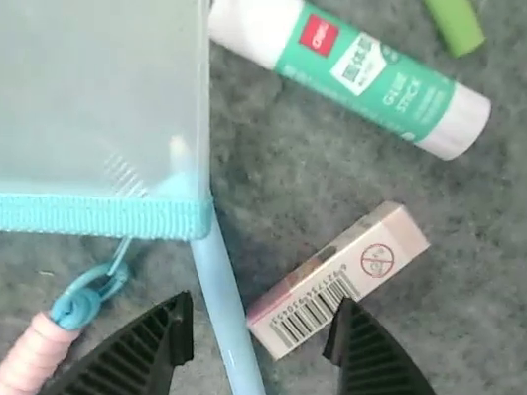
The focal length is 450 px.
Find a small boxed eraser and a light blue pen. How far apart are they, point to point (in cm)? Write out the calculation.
Small boxed eraser: at (337, 281), depth: about 13.7 cm
Light blue pen: at (236, 347), depth: about 14.6 cm
Gap in the image plane: about 3.8 cm
Depth gap = 14.6 - 13.7 = 0.9 cm
Total distance = sqrt(gap in the image plane^2 + depth gap^2) = sqrt(3.8^2 + 0.9^2) = 3.9 cm
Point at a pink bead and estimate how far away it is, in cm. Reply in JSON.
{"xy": [34, 351], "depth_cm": 14.4}
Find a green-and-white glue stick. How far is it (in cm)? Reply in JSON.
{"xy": [350, 74], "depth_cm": 12.7}
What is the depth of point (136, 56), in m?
0.140
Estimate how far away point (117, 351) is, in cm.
10.4
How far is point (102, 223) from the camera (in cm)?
11.4
